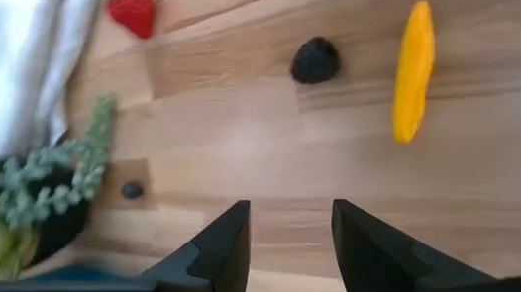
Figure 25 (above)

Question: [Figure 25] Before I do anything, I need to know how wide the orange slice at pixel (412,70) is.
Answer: approx. 16 mm

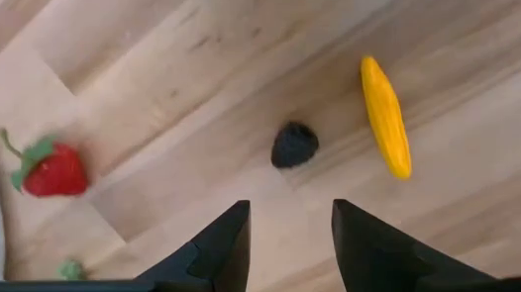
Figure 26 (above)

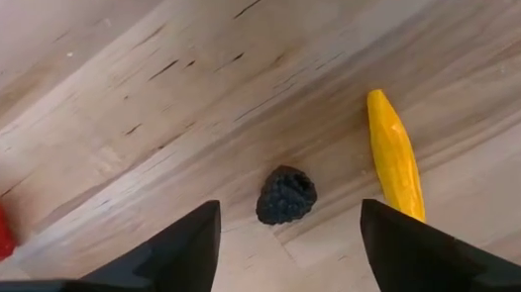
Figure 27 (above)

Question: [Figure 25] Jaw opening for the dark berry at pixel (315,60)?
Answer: approx. 27 mm

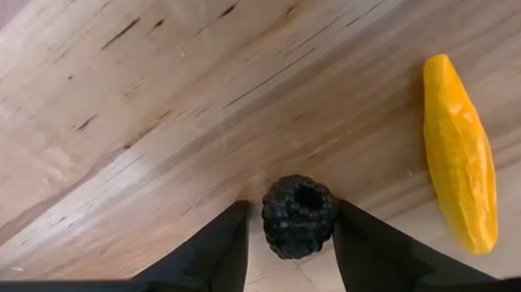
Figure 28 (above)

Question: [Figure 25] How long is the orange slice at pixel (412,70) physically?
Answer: approx. 67 mm

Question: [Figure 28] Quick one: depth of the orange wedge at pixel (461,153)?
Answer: approx. 90 mm

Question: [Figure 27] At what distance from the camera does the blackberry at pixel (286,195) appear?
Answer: approx. 130 mm

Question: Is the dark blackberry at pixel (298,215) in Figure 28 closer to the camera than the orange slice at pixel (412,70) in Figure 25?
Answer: yes

